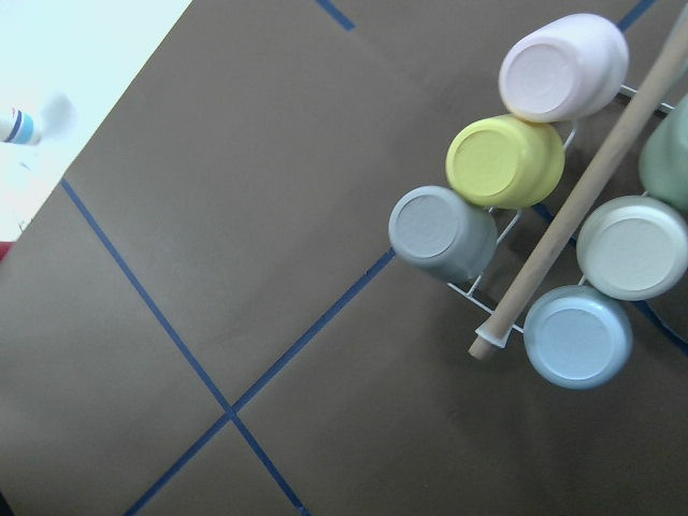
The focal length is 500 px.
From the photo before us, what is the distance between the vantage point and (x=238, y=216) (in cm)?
58.8

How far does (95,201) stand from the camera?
66.7 centimetres

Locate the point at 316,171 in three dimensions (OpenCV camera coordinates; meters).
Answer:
(-0.031, -0.099, 0.552)

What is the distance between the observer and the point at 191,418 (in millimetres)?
608

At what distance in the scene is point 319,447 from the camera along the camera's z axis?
548 mm

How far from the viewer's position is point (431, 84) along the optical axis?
1.668 ft

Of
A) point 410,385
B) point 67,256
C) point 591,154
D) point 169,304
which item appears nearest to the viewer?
point 591,154

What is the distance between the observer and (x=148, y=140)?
0.635 metres

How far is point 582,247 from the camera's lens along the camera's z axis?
0.320 m

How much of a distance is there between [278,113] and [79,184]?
312 mm

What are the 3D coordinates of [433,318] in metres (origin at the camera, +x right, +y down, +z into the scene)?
(0.090, 0.058, 0.505)

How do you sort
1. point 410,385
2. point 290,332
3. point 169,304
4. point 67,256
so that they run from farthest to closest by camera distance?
1. point 67,256
2. point 169,304
3. point 290,332
4. point 410,385

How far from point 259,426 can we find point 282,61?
41.8cm

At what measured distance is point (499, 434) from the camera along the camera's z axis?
0.481 m

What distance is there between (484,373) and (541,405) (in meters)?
0.058

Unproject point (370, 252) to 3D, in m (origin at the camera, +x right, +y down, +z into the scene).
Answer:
(0.027, -0.009, 0.530)

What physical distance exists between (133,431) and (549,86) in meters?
0.610

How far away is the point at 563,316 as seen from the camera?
1.027ft

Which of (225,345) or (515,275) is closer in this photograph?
(515,275)

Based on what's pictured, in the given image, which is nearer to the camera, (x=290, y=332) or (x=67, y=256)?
(x=290, y=332)

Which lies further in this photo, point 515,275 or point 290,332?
point 290,332

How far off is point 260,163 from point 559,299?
0.374 metres

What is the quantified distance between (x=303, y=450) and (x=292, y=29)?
0.473 meters
